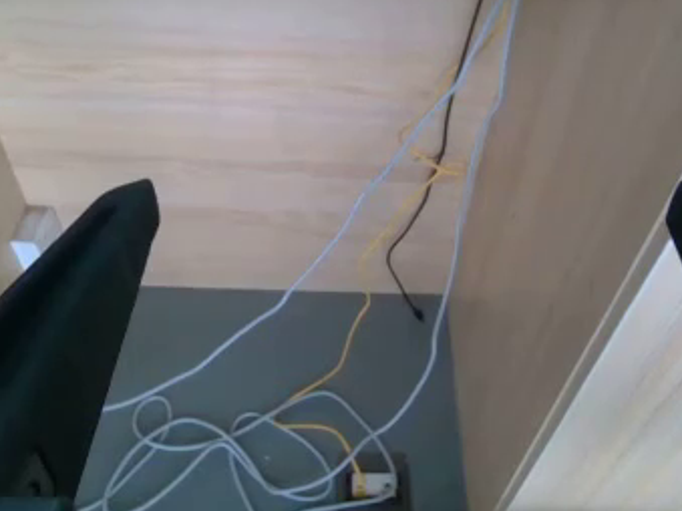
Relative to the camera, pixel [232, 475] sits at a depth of 40.9 in.
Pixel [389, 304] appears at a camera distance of 47.6 in.
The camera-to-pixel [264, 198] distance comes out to 42.2 in.
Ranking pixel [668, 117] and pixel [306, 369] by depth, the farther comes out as pixel [306, 369].
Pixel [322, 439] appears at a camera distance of 42.1 in.
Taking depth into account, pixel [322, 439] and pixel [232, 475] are 5.7 in apart.
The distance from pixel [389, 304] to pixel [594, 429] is 23.0 in.
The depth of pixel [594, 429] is 25.7 in.
